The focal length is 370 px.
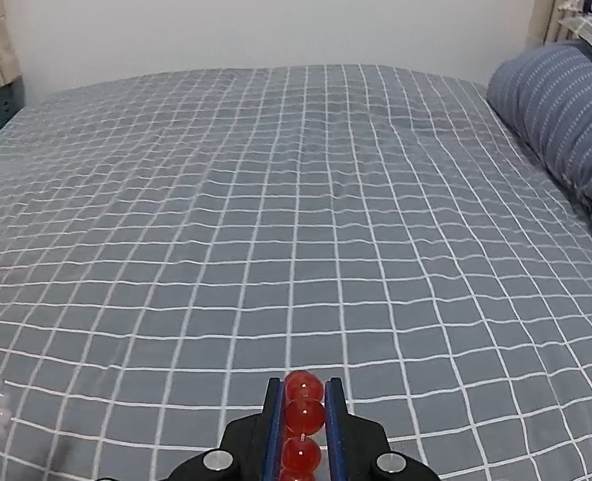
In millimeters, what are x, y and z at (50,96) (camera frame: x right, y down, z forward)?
(-804, -511, 963)

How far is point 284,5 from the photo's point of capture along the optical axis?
891 mm

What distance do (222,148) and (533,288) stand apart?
56.0cm

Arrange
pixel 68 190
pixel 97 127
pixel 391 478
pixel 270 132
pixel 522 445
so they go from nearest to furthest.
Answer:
pixel 391 478
pixel 522 445
pixel 68 190
pixel 270 132
pixel 97 127

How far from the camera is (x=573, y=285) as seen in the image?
0.376m

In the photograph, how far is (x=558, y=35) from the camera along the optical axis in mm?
728

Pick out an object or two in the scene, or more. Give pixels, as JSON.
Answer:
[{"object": "red bead bracelet", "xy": [299, 443]}]

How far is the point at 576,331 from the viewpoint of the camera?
310 millimetres

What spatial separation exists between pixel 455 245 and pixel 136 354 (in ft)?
1.283

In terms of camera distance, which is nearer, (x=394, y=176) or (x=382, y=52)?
(x=394, y=176)

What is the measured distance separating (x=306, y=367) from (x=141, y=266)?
0.763ft

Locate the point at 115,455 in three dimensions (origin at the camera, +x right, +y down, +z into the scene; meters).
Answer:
(-0.139, 0.155, 0.219)

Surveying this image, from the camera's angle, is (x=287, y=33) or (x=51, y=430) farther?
(x=287, y=33)

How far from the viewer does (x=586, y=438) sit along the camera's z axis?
0.693ft

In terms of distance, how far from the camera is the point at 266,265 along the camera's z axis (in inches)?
16.02

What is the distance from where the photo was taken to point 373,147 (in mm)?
681

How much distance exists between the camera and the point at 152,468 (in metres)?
0.213

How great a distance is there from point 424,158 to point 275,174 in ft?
0.930
